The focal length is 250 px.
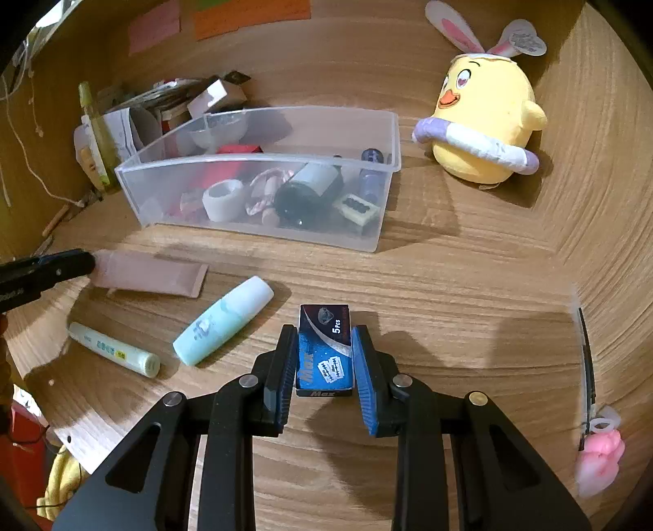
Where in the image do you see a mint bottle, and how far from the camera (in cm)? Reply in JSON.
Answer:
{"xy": [223, 325], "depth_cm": 13.6}

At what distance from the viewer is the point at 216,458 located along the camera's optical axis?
0.045m

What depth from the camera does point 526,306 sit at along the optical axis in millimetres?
148

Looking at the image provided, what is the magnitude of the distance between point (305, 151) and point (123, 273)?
0.248 metres

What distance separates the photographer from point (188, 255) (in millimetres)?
196

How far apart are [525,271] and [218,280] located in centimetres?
26.0

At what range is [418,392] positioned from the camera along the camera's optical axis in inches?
2.77

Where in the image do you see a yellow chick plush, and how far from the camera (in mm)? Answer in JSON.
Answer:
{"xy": [486, 123], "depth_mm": 183}

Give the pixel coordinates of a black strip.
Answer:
[588, 367]

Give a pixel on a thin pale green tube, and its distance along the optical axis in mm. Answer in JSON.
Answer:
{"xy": [114, 349], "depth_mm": 118}

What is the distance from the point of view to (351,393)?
0.363ft

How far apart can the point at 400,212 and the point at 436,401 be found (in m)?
0.192

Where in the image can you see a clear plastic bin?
(261, 223)

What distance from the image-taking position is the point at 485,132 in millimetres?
187

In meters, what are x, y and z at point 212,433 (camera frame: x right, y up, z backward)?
(-0.030, -0.044, -0.053)

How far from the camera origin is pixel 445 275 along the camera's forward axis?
173mm

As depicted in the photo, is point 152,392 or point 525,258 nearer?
point 152,392

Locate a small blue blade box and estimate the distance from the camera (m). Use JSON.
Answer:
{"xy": [325, 347], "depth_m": 0.119}

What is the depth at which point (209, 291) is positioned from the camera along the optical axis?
0.170 m

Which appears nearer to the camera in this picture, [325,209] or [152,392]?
[152,392]

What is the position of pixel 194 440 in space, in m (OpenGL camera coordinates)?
(-0.042, -0.055, -0.061)

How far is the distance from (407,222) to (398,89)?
0.252 m

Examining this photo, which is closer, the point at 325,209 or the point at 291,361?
the point at 291,361
